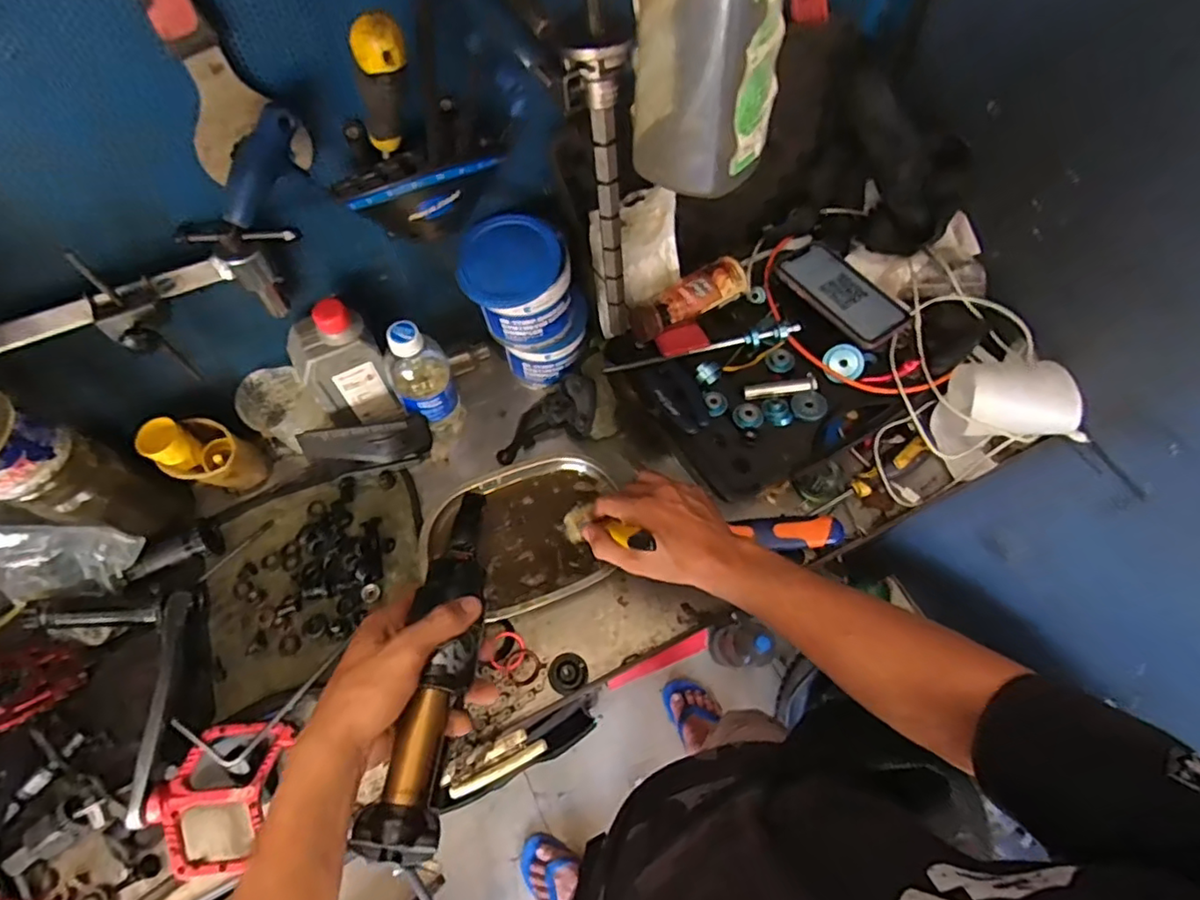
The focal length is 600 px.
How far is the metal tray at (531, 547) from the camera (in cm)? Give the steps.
Edges: (424, 562), (601, 563)
Physical size parallel to the image plane ≈ 18.8 cm
Apparent size = √((601 - 424)² + (563 - 562)²) = 177 px
Distance = focal length × physical size / apparent size = 600 × 18.8 / 177 = 63.7 cm
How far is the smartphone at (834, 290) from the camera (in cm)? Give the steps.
Edges: (794, 254), (892, 335)
Physical size parallel to the image plane ≈ 14.4 cm
Apparent size = √((892 - 794)² + (335 - 254)²) = 127 px
Distance = focal length × physical size / apparent size = 600 × 14.4 / 127 = 68.0 cm
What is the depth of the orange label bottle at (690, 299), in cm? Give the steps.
Edges: (631, 327), (745, 271)
Physical size parallel to the image plane ≈ 14.7 cm
Apparent size = √((745 - 631)² + (327 - 271)²) = 127 px
Distance = focal length × physical size / apparent size = 600 × 14.7 / 127 = 69.4 cm
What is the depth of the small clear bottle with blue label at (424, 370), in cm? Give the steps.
Edges: (406, 320), (437, 436)
Physical size parallel to the image plane ≈ 12.9 cm
Apparent size = √((437 - 406)² + (436 - 320)²) = 120 px
Distance = focal length × physical size / apparent size = 600 × 12.9 / 120 = 64.5 cm
